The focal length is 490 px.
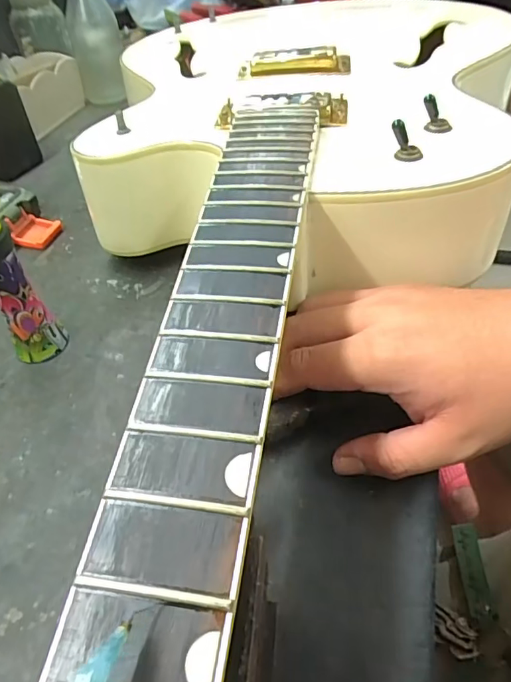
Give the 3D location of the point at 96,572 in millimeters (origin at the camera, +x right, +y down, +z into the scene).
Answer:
(-46, 67, 142)

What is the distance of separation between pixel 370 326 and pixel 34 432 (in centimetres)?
21.4

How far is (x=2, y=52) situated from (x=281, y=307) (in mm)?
634

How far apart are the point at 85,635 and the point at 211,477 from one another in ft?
0.18

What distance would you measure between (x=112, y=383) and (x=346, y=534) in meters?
0.18

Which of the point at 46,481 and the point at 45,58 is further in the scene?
the point at 45,58

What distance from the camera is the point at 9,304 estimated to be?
314 millimetres

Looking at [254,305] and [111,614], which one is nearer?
[111,614]

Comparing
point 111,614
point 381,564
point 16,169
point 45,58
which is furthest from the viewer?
point 45,58

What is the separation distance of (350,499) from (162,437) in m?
0.14

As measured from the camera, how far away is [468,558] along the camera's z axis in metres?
0.43

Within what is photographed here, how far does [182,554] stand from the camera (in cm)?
14.5

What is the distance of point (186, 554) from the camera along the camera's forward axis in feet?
0.47

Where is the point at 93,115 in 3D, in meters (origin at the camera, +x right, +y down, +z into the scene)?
(-0.235, -0.327, 0.698)

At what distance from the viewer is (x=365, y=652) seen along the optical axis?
8.49 inches

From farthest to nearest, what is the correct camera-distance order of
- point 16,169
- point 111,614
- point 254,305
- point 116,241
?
point 16,169, point 116,241, point 254,305, point 111,614

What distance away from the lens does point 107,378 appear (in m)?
0.33

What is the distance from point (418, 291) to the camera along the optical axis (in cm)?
27.4

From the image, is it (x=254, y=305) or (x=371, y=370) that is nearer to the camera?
(x=254, y=305)

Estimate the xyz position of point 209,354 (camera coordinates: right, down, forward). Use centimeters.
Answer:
(-1.9, 0.5, 19.5)

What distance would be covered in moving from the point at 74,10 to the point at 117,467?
0.72 m

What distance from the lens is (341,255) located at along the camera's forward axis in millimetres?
304

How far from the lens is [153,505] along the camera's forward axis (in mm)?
154
